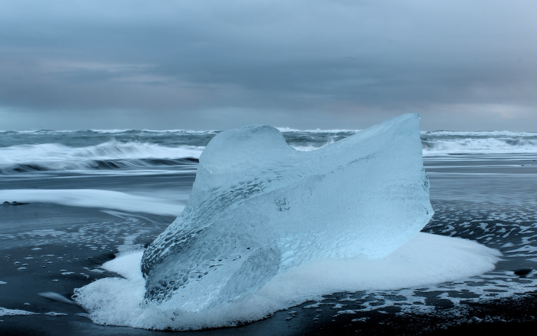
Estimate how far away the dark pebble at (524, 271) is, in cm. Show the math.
Edges: (513, 271), (533, 269)
Real span ~ 12.0 cm
Apparent span = sqrt((533 - 513)**2 + (271 - 269)**2) = 20 px
Focal length ~ 430 px
Depth = focal length * real span / apparent span = 430 * 12.0 / 20 = 258.0 cm
